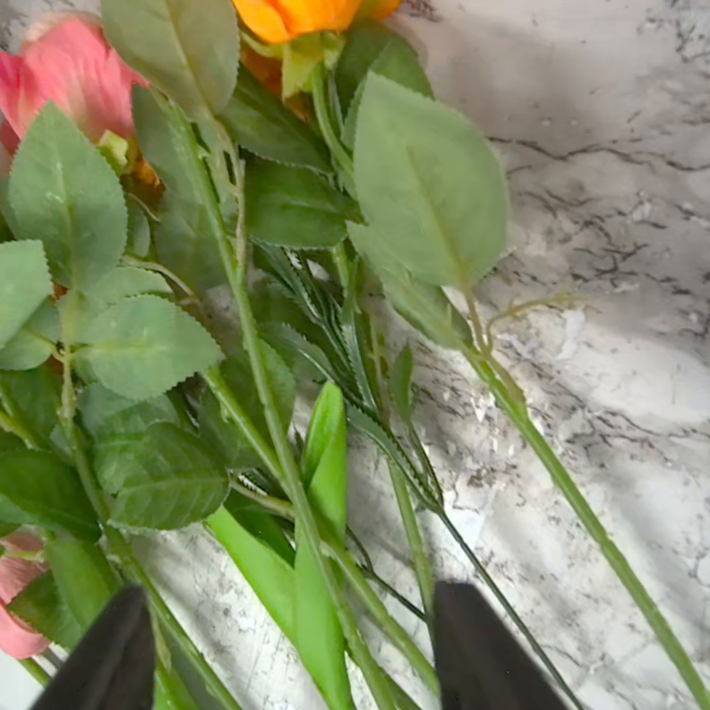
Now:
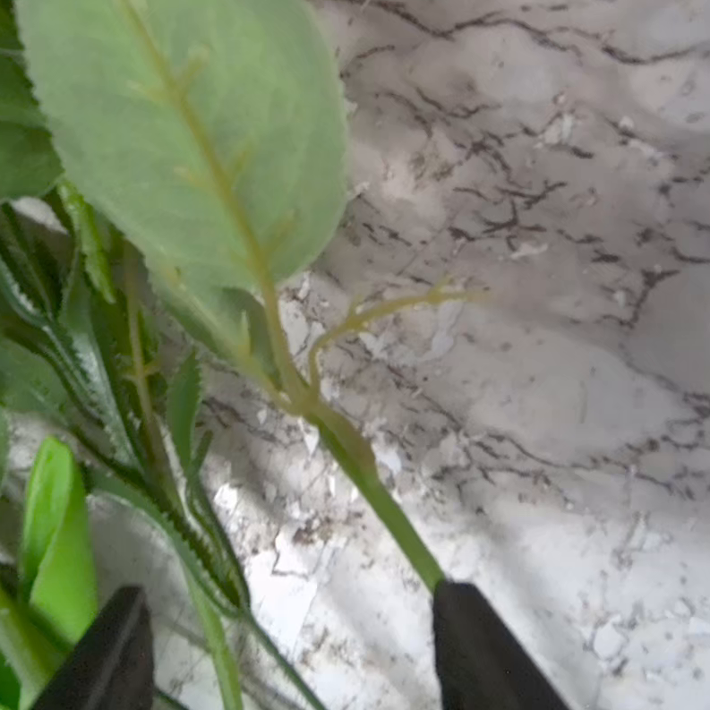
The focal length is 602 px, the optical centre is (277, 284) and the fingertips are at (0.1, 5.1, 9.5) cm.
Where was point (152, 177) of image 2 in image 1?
[407, 229]
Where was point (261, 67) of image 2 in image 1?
[467, 175]
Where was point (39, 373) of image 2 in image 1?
[316, 354]
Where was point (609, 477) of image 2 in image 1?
[697, 443]
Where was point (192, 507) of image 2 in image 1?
[406, 435]
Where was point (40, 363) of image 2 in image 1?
[316, 349]
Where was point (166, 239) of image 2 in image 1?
[410, 261]
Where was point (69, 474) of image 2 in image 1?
[338, 407]
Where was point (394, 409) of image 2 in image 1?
[537, 393]
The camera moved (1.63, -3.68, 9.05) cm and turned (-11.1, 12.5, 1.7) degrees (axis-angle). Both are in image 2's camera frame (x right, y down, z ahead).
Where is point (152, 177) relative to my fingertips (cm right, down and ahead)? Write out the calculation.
Match in image 1: (407, 229)
Lens distortion: small
With the camera's turn undone = (407, 229) rotated by (11.1, -12.5, -1.7) degrees = (272, 108)
Parallax in x = 272 - 152 = 120 px
Pixels from centre = 272 - 277 = -5 px
Depth = (focal length · move right - pixels from centre · move ahead) / parallax = (602 · 1.63 - (-5) · 9.05) / 120 = (981.26 - (-45.25)) / 120 = 1026.51 / 120 = 8.6 cm
Right of the camera = (x - centre x) · depth / focal length = (152 - 277) · 8.6 / 602 = -1.8 cm
Down from the camera = (y - centre y) · depth / focal length = (177 - 284) · 8.6 / 602 = -1.5 cm
Offset = (right, down, depth) - fingertips = (-1.8, -1.5, 8.6) - (0.1, 5.1, 9.5) = (-1.9, -6.6, -0.9) cm
Between the fingers? no
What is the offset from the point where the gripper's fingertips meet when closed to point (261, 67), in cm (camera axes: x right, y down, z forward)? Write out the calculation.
Match in image 1: (467, 175)
Lens distortion: small
With the camera's turn undone = (467, 175) rotated by (11.1, -12.5, -1.7) degrees = (331, 52)
Parallax in x = 331 - 261 = 70 px
Pixels from centre = 331 - 277 = 54 px
Depth = (focal length · move right - pixels from centre · move ahead) / parallax = (602 · 1.63 - 54 · 9.05) / 70 = (981.26 - 488.7) / 70 = 492.56 / 70 = 7.0 cm
Right of the camera = (x - centre x) · depth / focal length = (261 - 277) · 7.0 / 602 = -0.2 cm
Down from the camera = (y - centre y) · depth / focal length = (67 - 284) · 7.0 / 602 = -2.5 cm
Offset = (right, down, depth) - fingertips = (-0.2, -2.5, 7.0) - (0.1, 5.1, 9.5) = (-0.3, -7.6, -2.5) cm
Between the fingers? no
